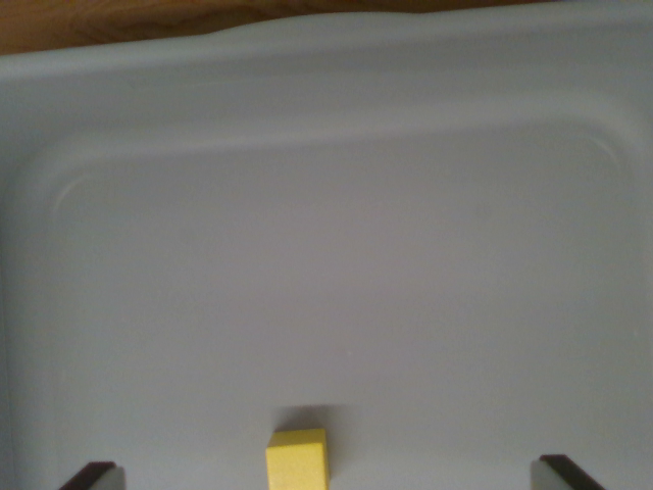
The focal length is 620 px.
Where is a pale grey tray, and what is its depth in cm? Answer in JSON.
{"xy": [327, 255], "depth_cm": 51.7}
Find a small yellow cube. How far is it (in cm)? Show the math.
Location: (298, 459)
Endpoints: (267, 462), (328, 458)
Size in the image = sqrt((328 - 267)**2 + (462 - 458)**2) = 61 px
Physical size ~ 4.6 cm
Depth = focal length * physical size / size in the image = 620 * 4.6 / 61 = 46.8 cm
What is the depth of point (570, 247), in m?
0.507
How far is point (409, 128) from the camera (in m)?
0.515
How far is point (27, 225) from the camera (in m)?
0.521
